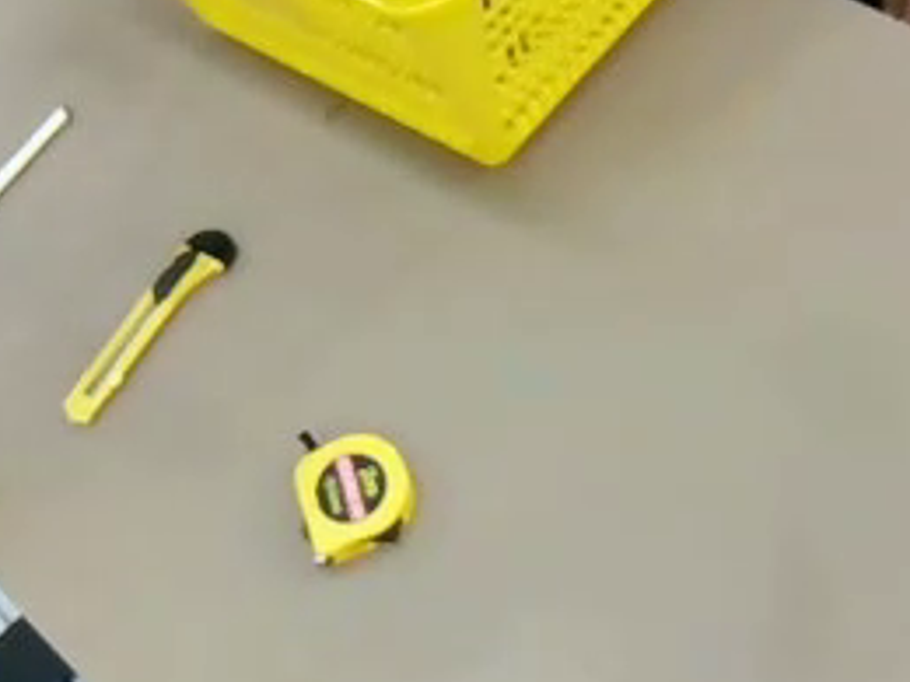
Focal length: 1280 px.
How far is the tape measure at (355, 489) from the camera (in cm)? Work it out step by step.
Actual size ≈ 6.5 cm
Opposite edges: (355, 435), (355, 557)
Size in pixels = 557 - 435 = 122 px
Distance = focal length · actual size / size in pixels = 1280 · 6.5 / 122 = 68.2 cm
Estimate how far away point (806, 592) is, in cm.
59.4
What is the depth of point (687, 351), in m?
0.662
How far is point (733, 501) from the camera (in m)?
0.622
